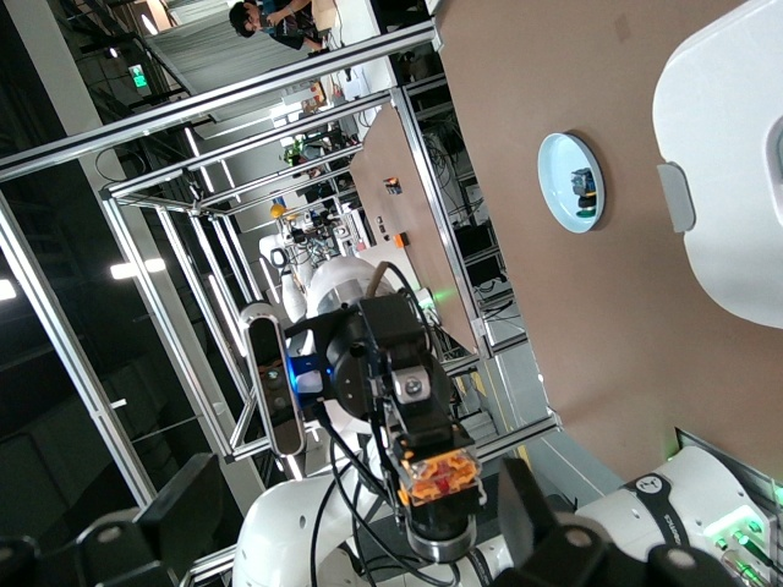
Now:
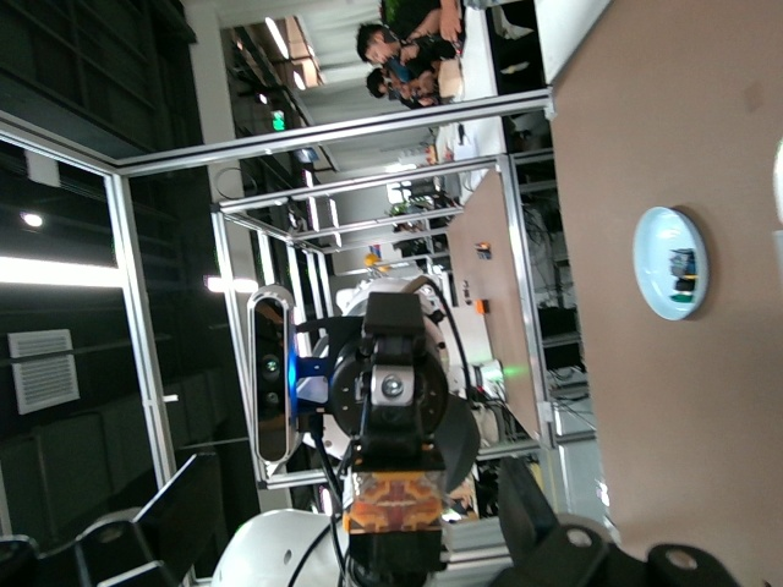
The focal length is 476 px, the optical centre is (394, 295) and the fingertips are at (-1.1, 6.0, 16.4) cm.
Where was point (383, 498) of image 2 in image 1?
[433, 475]
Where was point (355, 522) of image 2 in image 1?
[416, 497]
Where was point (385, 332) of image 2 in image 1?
[394, 342]
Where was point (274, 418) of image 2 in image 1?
[288, 420]
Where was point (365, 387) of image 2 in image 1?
[387, 389]
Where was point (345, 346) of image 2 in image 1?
[333, 342]
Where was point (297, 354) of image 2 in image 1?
[290, 357]
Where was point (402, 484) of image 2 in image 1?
[446, 461]
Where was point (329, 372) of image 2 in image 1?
[322, 366]
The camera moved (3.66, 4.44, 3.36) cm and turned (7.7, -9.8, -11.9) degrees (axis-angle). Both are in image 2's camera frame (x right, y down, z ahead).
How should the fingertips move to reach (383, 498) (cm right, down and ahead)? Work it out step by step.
In image 1: (433, 475)
Lens distortion: small
Without the rotation = (433, 475) rotated by (-7.7, 9.8, 11.9) degrees = (473, 571)
Parallax in x = 473 - 383 = 90 px
Pixels from centre = 473 - 394 = 79 px
Depth = (focal length * move right - pixels from centre * move ahead) / parallax = (476 * 3.66 - 79 * 3.36) / 90 = (1742.16 - 265.44) / 90 = 1476.72 / 90 = 16.4 cm
Right of the camera = (x - centre x) * depth / focal length = (383 - 394) * 16.4 / 476 = -0.4 cm
Down from the camera = (y - centre y) * depth / focal length = (498 - 295) * 16.4 / 476 = 7.0 cm
From the fingertips = (right, down, depth) - fingertips = (-0.4, 7.0, 16.4) - (-1.1, 6.0, 16.4) = (0.7, 1.0, 0.0) cm
If I closed now, would that point be between the fingertips? maybe
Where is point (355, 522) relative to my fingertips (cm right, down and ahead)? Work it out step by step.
In image 1: (416, 497)
Lens distortion: small
Without the rotation = (416, 497) rotated by (-7.7, 9.8, 11.9) degrees = (450, 590)
Parallax in x = 450 - 355 = 95 px
Pixels from centre = 450 - 394 = 56 px
Depth = (focal length * move right - pixels from centre * move ahead) / parallax = (476 * 3.66 - 56 * 3.36) / 95 = (1742.16 - 188.16) / 95 = 1554 / 95 = 16.4 cm
Right of the camera = (x - centre x) * depth / focal length = (355 - 394) * 16.4 / 476 = -1.3 cm
Down from the camera = (y - centre y) * depth / focal length = (522 - 295) * 16.4 / 476 = 7.8 cm
From the fingertips = (right, down, depth) - fingertips = (-1.3, 7.8, 16.4) - (-1.1, 6.0, 16.4) = (-0.2, 1.8, 0.0) cm
If I closed now, would that point be between the fingertips? no
